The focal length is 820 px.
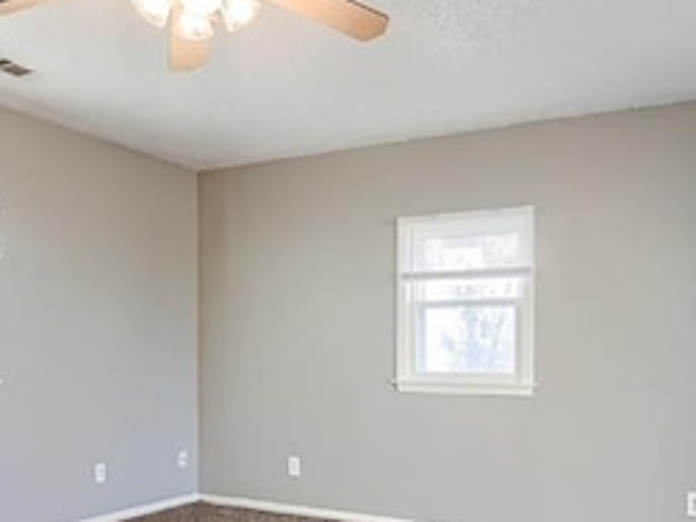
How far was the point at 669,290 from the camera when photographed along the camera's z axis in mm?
4719

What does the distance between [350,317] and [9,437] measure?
2.31m

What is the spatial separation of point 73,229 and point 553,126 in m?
2.87

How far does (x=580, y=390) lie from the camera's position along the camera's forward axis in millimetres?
4826

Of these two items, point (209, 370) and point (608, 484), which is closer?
point (608, 484)

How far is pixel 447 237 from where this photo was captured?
209 inches

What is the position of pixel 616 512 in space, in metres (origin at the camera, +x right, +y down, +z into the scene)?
(1.45, 1.40, 4.67)

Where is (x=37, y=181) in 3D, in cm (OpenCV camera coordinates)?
(-182, -46, 463)

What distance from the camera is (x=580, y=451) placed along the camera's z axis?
4.77m

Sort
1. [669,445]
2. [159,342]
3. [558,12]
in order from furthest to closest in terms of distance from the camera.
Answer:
[159,342] → [669,445] → [558,12]

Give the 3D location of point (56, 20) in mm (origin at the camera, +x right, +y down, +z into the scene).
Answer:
(-1205, -974, 3340)

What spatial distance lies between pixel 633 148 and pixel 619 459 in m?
1.70

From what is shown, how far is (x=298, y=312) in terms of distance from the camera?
18.4 feet

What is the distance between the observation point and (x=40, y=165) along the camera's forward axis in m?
4.67

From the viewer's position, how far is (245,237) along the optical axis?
19.2 feet

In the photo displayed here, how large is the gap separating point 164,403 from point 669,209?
3.29 metres

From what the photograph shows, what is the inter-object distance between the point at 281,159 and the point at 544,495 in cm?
276

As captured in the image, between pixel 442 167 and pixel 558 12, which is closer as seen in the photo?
pixel 558 12

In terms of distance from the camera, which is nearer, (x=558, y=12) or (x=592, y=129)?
(x=558, y=12)

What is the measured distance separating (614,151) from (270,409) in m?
2.64

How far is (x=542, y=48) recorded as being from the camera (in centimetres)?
392

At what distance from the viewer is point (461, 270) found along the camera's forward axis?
5186 mm

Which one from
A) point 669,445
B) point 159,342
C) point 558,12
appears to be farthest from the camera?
point 159,342
